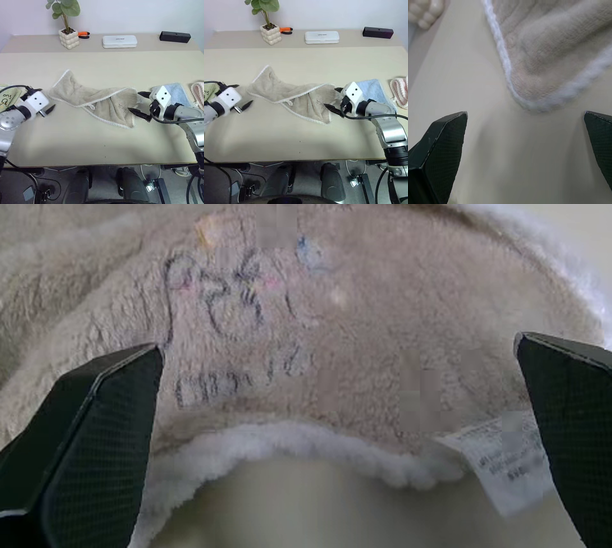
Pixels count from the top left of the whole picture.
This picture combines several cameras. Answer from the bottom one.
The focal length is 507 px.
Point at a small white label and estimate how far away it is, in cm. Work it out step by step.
Position in the image: (506, 459)
Edge pixels: (484, 423), (515, 513)
Apparent size = √((515 - 484)² + (513 - 423)²) = 95 px
Actual size ≈ 2.3 cm
Distance from the camera = focal length × actual size / apparent size = 507 × 2.3 / 95 = 12.3 cm
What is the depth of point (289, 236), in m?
0.16
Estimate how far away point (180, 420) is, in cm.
12.2
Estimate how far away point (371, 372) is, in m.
0.14
